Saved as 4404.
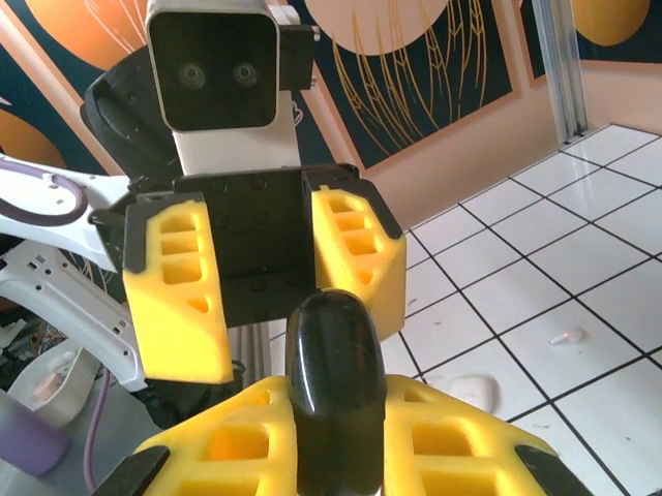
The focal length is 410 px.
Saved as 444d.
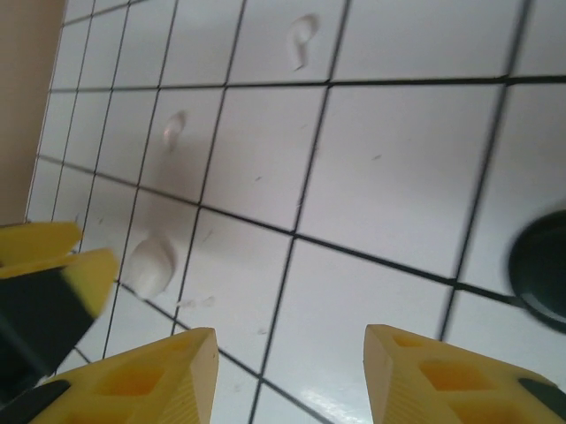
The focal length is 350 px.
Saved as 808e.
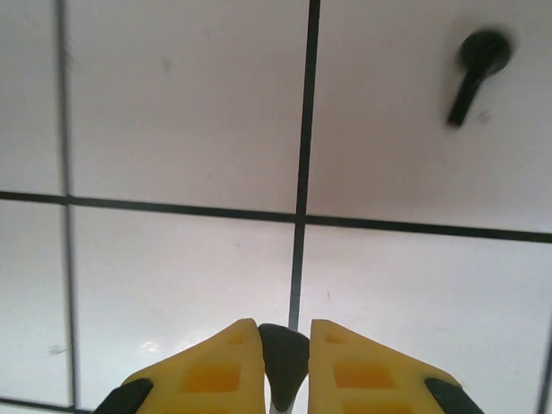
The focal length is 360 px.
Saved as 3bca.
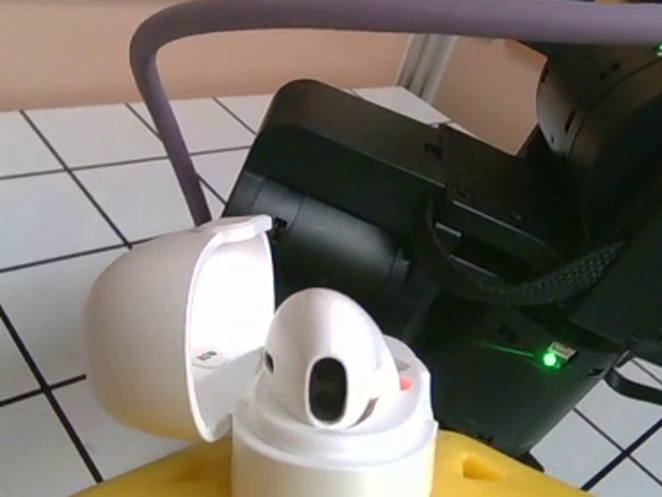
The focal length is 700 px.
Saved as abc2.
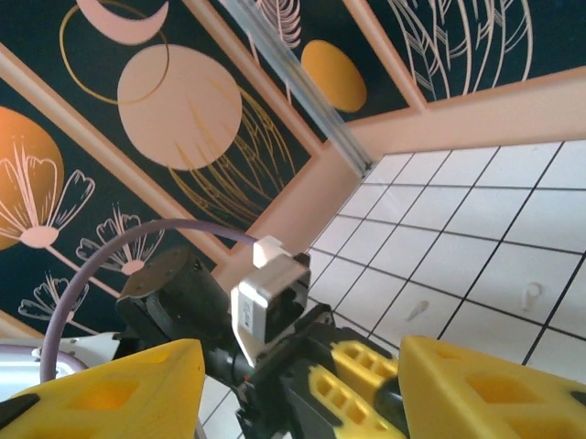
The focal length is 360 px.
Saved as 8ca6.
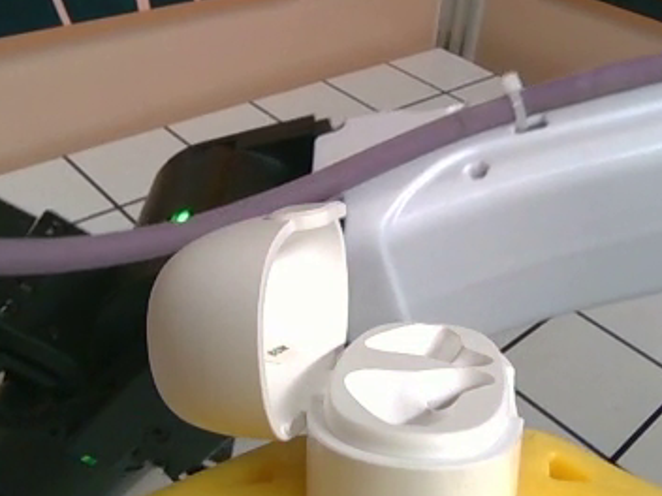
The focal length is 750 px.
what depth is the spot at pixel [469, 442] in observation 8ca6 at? approximately 67 mm
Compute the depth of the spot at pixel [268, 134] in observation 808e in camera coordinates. approximately 136 mm
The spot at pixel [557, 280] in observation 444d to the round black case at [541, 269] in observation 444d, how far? approximately 6 mm
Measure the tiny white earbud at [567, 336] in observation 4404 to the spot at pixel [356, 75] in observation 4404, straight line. approximately 511 mm
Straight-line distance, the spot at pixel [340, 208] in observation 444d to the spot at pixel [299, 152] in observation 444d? approximately 50 mm
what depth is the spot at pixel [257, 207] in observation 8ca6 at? approximately 180 mm
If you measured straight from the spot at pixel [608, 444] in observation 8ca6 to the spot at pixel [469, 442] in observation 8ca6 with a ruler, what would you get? approximately 424 mm
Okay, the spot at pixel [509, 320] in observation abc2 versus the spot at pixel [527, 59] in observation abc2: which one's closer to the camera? the spot at pixel [509, 320] in observation abc2
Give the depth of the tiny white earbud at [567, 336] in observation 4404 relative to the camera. approximately 438 mm
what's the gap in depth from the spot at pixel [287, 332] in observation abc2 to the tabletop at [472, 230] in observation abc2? approximately 287 mm
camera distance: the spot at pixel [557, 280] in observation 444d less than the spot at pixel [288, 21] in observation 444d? yes
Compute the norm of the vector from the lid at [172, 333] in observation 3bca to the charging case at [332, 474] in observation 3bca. approximately 20 mm
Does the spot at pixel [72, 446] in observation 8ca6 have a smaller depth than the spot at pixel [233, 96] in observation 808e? no
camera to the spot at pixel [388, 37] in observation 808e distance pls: approximately 126 mm
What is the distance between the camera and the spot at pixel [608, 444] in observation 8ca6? approximately 447 mm
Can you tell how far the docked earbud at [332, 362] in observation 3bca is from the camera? approximately 67 mm
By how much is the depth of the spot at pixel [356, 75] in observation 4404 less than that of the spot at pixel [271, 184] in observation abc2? 171 mm
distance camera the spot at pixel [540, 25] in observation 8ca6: approximately 878 mm
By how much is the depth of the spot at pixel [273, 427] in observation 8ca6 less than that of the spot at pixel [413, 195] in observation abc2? 628 mm
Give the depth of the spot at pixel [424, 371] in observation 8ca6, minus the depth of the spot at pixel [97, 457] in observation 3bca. -271 mm
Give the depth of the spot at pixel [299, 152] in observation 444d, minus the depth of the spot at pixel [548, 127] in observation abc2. -318 mm
